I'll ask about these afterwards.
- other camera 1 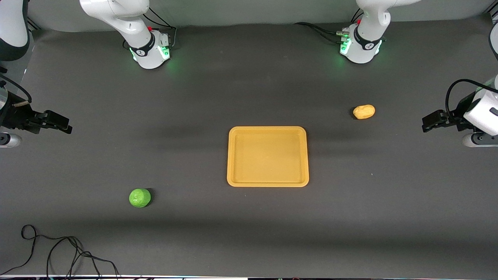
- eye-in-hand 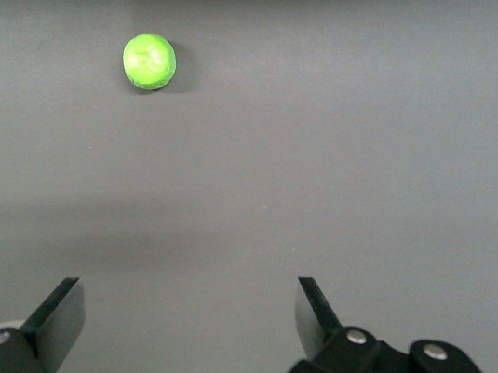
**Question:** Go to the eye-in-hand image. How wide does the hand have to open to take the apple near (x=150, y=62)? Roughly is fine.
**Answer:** 73 millimeters

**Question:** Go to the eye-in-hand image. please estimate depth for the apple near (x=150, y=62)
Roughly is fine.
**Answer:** 472 millimeters

